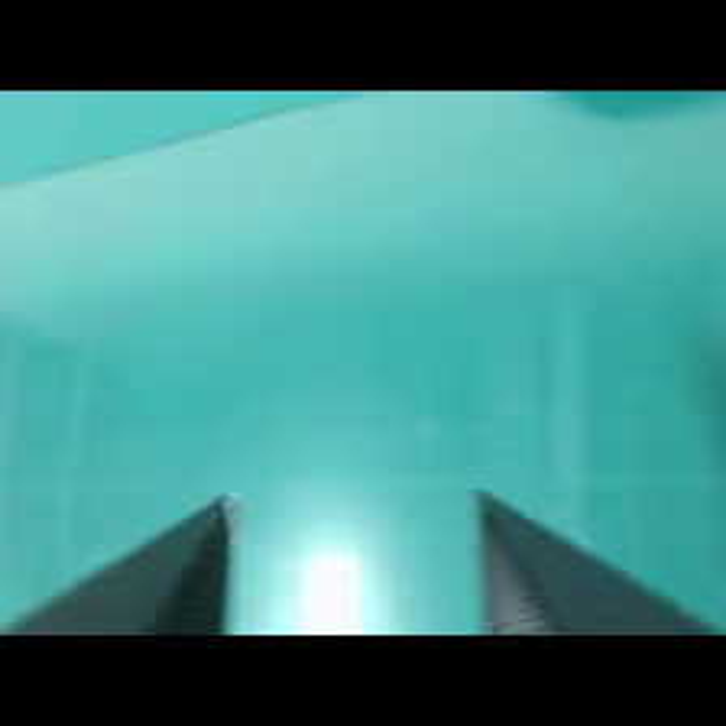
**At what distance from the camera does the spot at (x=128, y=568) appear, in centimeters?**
12.5

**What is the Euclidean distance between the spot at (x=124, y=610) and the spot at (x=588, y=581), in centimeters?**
7.4

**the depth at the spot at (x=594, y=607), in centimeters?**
11.3

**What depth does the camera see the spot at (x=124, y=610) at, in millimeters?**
110

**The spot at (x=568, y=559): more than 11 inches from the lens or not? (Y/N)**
N

